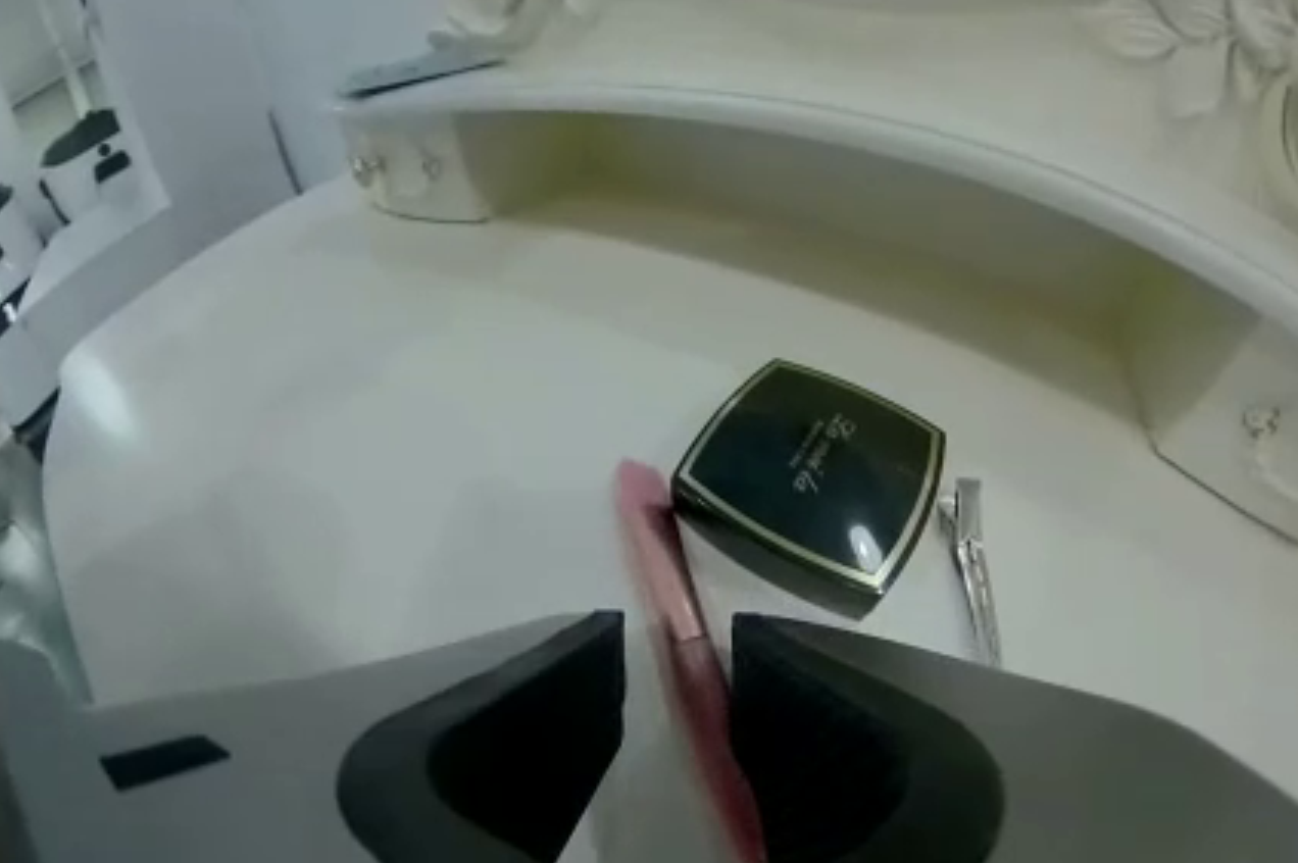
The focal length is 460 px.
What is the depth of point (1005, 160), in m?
0.12
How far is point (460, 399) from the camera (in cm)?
17.3
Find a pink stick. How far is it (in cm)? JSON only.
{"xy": [671, 628], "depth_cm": 11.2}
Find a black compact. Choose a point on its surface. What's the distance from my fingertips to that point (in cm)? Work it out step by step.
Where the fingertips would meet: at (658, 605), depth ≈ 10.7 cm
Black compact: at (809, 485), depth ≈ 12.2 cm
Forward = object depth - fingertip depth = 12.2 - 10.7 = 1.5 cm
Right of the fingertips ≈ 4.0 cm
Down from the fingertips ≈ -2.7 cm
Distance = √(forward² + right² + down²) = √(1.5² + 4.0² + (-2.7)²) = 5.1 cm
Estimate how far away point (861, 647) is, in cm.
8.1
